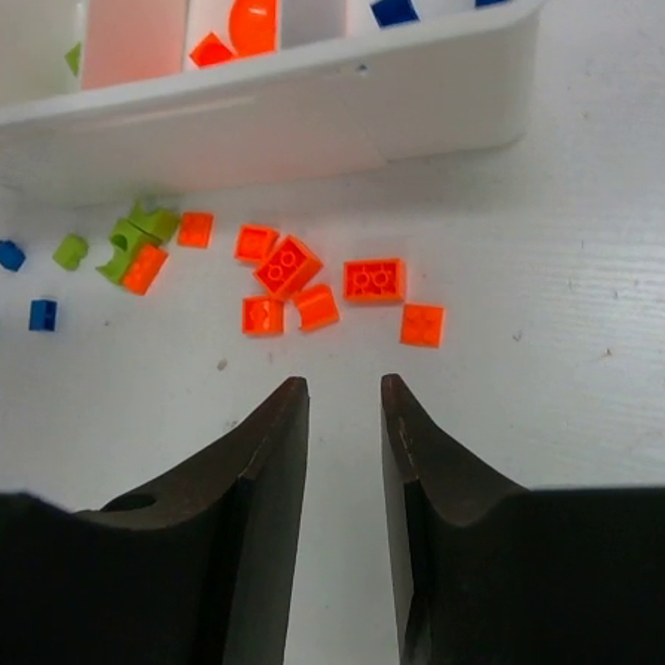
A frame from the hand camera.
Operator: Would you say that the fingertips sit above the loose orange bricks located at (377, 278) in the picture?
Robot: No.
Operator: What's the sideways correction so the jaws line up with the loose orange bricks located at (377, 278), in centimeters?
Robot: My estimate is 1.1 centimeters to the right.
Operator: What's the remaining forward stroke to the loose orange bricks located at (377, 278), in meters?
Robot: I'd say 0.081 meters.
